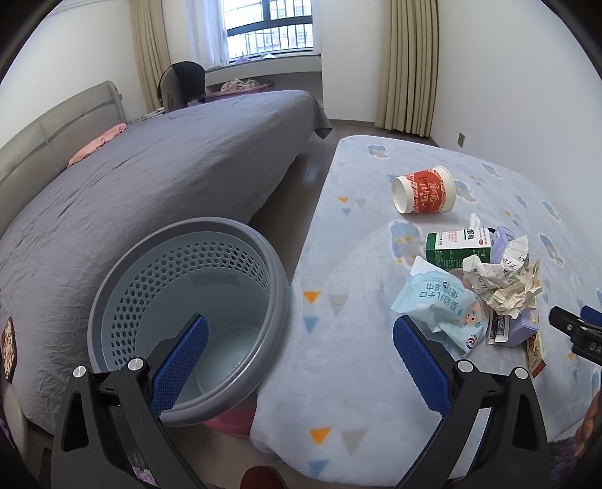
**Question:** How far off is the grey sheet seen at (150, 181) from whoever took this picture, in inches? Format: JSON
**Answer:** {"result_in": 16.4}

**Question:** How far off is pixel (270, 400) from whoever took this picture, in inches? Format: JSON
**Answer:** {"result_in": 6.2}

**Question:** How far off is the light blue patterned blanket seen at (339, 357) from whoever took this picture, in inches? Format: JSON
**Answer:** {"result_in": 7.2}

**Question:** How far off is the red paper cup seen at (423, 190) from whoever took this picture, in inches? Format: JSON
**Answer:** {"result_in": 10.8}

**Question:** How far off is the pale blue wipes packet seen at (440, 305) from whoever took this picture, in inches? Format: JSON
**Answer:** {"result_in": 6.5}

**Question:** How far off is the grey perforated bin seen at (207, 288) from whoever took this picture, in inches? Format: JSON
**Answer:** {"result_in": 14.8}

